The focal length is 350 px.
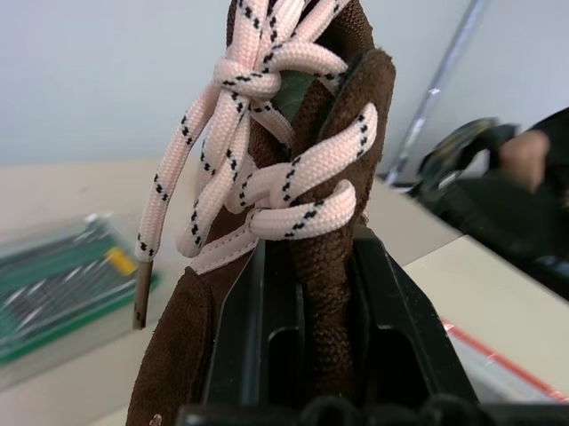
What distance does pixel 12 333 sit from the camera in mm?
262

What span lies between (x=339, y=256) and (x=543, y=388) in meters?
0.403

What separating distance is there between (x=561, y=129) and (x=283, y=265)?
1.048 metres

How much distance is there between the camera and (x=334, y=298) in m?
0.064

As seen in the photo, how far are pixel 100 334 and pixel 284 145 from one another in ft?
0.979

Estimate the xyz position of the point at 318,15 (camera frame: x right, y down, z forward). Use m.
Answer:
(0.007, -0.040, 0.070)

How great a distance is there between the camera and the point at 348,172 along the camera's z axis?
6.6cm

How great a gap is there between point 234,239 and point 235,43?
49 mm

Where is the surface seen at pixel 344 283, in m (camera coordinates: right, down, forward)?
(0.011, 0.013, 0.065)

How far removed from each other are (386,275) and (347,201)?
15mm

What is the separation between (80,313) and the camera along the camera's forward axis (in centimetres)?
29.6

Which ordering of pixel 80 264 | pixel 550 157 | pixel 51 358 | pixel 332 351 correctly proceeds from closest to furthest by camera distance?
pixel 332 351
pixel 51 358
pixel 80 264
pixel 550 157

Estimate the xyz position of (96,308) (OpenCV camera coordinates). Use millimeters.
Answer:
(-165, 83, 305)

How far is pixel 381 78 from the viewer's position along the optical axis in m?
0.070

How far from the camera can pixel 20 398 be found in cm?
24.7

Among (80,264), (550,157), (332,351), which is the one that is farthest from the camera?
(550,157)

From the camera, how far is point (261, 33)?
0.225 ft

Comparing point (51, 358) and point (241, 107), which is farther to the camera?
point (51, 358)

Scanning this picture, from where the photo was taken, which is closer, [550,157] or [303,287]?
[303,287]

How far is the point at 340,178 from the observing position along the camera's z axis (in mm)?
65

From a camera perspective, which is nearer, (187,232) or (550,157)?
(187,232)

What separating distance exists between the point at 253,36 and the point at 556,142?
3.369 ft

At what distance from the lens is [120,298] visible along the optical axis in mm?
318
